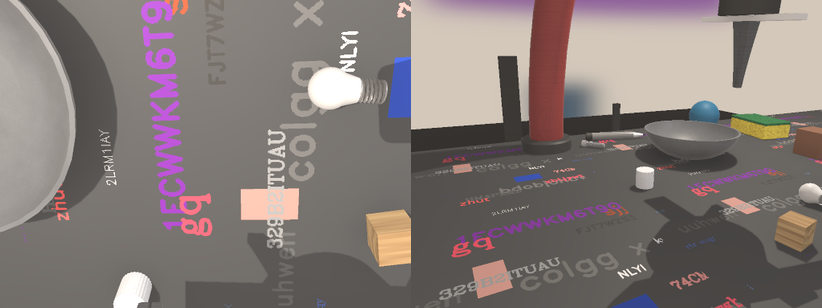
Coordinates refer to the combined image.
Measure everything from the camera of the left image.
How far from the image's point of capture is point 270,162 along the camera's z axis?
0.264 m

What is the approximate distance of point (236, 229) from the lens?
0.285m

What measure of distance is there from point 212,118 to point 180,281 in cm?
13.0

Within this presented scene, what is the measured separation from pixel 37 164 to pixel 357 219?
0.690 feet

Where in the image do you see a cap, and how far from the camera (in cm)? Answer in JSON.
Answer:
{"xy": [131, 294], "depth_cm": 28.4}

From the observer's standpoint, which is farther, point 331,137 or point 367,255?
point 367,255

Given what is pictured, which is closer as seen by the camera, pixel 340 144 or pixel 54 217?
pixel 340 144

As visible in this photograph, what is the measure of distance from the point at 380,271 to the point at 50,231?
0.235 metres

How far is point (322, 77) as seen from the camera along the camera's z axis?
22.3 cm

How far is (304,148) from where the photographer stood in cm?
25.9

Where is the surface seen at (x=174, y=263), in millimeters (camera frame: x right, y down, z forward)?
(-22, 79, 299)

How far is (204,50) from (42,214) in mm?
163

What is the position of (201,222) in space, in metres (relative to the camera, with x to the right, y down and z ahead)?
(-0.003, 0.047, 0.285)

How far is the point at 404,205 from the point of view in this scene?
0.270 meters

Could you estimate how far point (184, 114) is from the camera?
255mm

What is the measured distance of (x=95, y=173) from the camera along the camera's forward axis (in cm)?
27.5

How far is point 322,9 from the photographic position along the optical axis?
8.92 inches

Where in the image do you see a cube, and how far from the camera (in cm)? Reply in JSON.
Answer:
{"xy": [393, 238], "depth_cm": 25.2}

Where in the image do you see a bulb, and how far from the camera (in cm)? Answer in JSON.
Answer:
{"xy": [344, 88], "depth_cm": 22.1}
